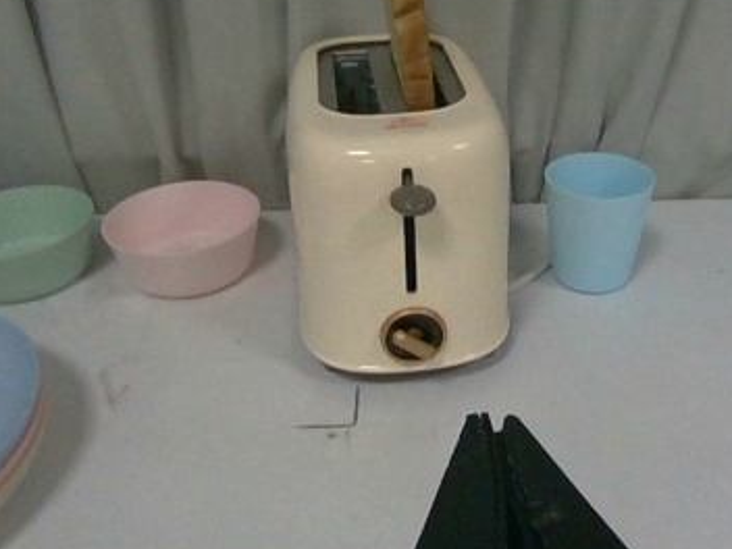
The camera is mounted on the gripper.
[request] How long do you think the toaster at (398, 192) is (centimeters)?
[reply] Somewhere around 18.9 centimeters.
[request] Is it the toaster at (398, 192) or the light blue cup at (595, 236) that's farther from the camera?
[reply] The light blue cup is the more distant one.
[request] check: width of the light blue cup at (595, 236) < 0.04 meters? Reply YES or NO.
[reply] NO.
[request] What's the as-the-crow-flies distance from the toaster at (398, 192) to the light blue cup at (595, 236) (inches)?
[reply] Just about 7.7 inches.
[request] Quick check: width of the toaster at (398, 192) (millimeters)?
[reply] 125 millimeters or so.
